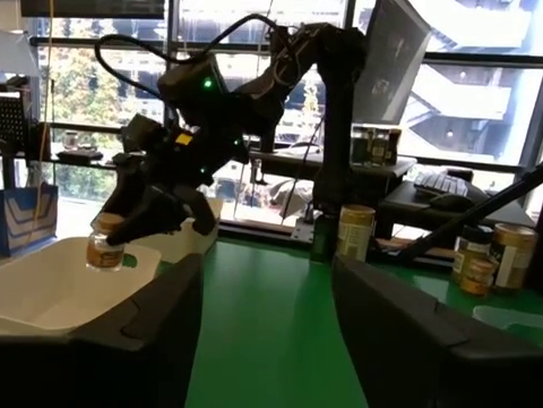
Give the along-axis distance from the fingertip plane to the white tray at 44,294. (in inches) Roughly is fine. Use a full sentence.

The remaining forward travel before the fingers are even with the white tray at 44,294 is 11 inches.

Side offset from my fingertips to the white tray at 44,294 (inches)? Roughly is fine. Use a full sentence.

Taken left-right from the claw, the white tray at 44,294 is located 9 inches to the left.

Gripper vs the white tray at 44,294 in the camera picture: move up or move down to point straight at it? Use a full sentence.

Judging by the wrist camera, the tool tip reaches alignment with the white tray at 44,294 by moving down.

